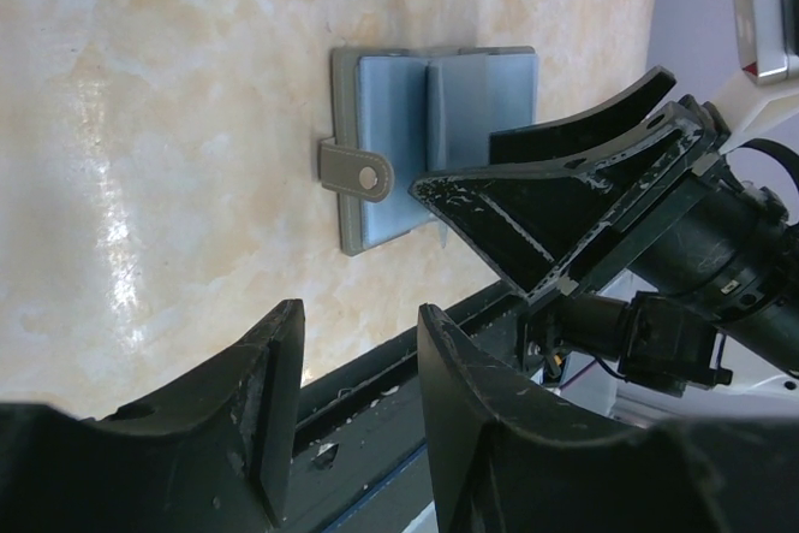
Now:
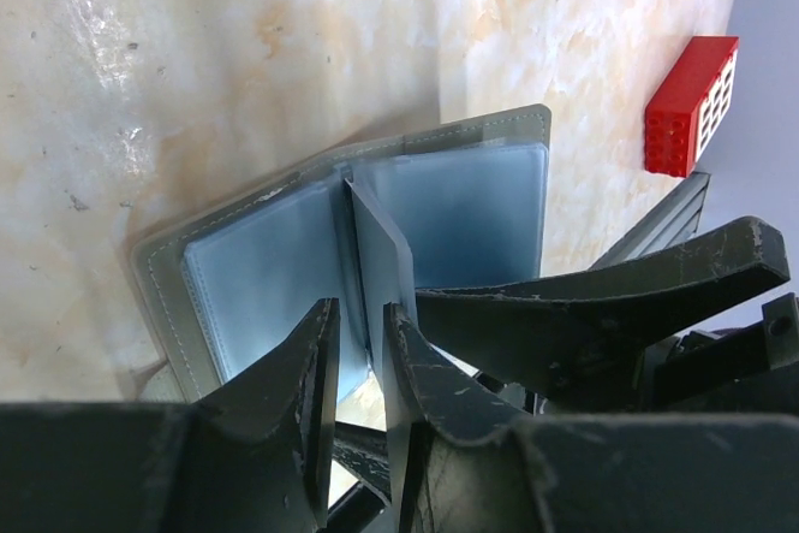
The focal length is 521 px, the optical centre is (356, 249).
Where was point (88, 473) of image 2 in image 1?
on the gripper
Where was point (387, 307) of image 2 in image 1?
moved
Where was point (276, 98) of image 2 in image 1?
[408, 16]
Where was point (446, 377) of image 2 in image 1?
on the gripper
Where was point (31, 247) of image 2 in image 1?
[309, 38]
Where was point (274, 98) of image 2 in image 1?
[408, 15]
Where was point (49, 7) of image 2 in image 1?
out of view
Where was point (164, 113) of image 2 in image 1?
out of view
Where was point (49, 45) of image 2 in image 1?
out of view
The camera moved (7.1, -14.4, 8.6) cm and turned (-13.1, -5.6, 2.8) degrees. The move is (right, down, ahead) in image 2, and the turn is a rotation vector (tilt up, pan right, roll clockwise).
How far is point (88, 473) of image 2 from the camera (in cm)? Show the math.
Same point in image 1: it moves with the camera, so can't triangulate
Depth by eye: about 3.1 cm
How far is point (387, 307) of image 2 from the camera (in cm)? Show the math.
Same point in image 1: it moved, so can't triangulate
Depth by eye: about 13.7 cm
